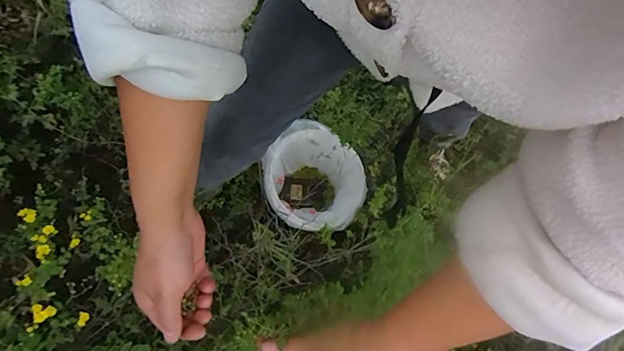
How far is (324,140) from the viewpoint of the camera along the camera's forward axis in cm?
106.5

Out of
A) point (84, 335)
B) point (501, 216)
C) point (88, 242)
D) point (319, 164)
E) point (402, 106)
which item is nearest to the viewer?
point (501, 216)

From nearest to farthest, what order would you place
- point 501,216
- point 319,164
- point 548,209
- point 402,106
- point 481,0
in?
point 481,0, point 548,209, point 501,216, point 402,106, point 319,164

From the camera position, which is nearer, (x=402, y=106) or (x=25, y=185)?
(x=25, y=185)

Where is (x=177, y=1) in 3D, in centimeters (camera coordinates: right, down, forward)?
(-8.5, -11.1, 27.3)

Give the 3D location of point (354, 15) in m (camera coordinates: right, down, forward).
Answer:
(0.023, -0.086, 0.230)

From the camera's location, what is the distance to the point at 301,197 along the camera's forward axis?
1.157m

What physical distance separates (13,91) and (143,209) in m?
0.613

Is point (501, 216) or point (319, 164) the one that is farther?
point (319, 164)

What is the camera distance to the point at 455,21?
0.202 m

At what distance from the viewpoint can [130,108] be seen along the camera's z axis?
312 mm

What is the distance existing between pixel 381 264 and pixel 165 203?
619mm

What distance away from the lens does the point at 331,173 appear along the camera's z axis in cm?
117.5

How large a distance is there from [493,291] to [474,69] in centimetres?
14.9

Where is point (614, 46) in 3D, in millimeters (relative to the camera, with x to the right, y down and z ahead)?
(114, -49, 162)

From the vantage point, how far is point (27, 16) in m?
0.756

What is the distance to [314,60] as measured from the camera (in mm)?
615

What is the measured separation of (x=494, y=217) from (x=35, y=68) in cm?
84.0

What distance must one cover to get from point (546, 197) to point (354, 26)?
157 mm

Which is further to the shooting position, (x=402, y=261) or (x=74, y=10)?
(x=402, y=261)

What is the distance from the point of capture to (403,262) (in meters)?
0.879

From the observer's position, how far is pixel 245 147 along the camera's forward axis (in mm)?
741
